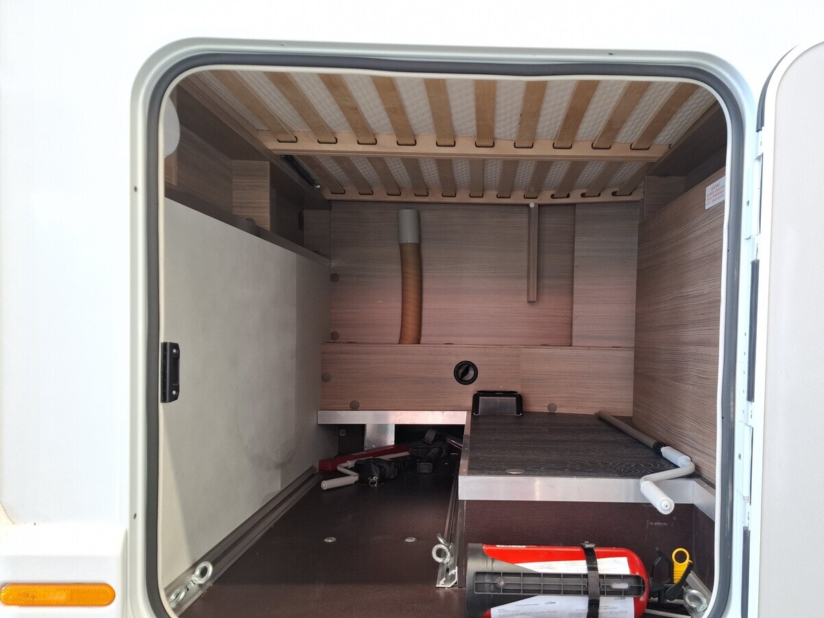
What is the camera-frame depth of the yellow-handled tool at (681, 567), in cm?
100.5
